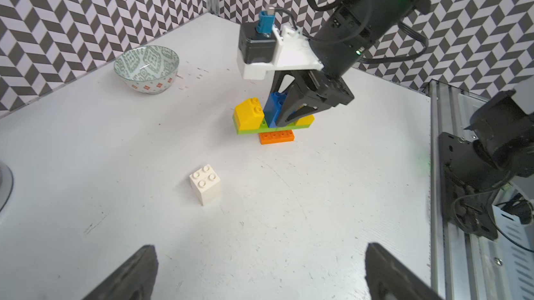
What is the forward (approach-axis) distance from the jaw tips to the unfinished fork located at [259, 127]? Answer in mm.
231 mm.

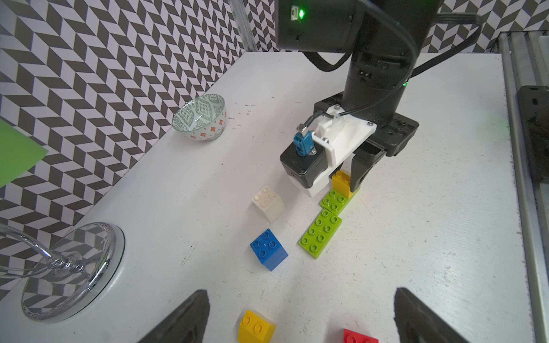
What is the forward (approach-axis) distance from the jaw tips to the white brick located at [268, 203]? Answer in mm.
169 mm.

